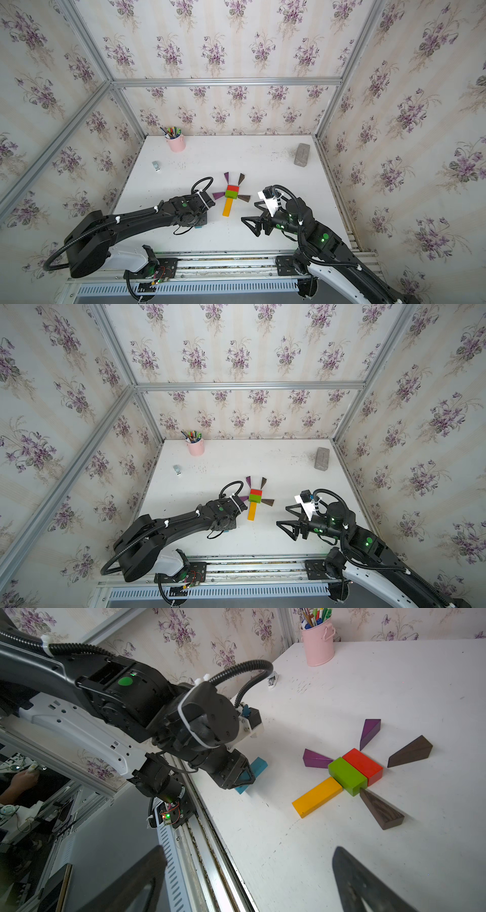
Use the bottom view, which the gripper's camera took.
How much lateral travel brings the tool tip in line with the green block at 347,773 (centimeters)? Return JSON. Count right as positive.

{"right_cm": 18.0}

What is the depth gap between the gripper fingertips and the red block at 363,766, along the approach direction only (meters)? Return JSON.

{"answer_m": 0.201}

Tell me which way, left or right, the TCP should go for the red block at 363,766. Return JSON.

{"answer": "right"}

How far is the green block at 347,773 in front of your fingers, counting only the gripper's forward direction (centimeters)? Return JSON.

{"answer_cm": 20.0}

